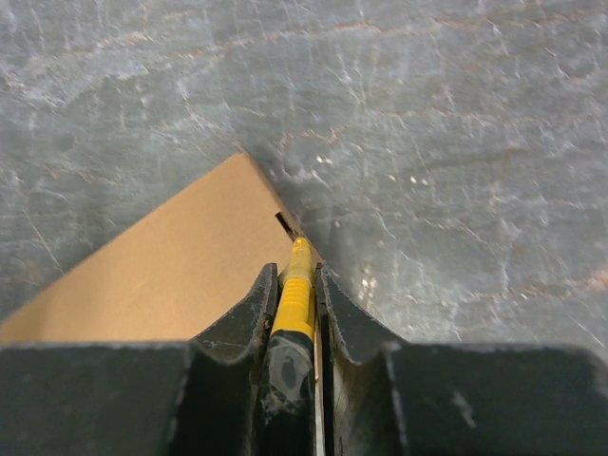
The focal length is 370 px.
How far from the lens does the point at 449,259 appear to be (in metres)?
0.236

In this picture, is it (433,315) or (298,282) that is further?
(433,315)

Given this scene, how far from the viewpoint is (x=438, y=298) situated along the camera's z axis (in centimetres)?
23.8

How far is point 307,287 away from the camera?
4.66 inches

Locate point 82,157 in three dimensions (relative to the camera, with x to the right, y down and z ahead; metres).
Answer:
(-0.147, -0.048, 0.245)

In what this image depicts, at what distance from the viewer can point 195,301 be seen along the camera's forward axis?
0.688ft

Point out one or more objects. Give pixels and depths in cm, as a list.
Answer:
- slim yellow-and-black cutter (297, 302): 10.4 cm

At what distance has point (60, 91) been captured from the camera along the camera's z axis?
24.4 centimetres

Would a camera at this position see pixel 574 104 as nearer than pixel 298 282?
No

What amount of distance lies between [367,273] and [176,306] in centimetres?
11.8

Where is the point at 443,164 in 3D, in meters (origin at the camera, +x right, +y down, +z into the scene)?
(0.088, -0.040, 0.233)

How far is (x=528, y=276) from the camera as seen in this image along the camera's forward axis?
234 mm

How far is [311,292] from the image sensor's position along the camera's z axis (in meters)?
0.117

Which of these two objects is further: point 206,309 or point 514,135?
point 514,135

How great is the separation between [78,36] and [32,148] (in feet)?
0.263

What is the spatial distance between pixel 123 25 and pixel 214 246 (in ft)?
0.524

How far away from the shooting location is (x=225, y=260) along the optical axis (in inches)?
8.18

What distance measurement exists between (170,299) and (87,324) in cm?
5.7
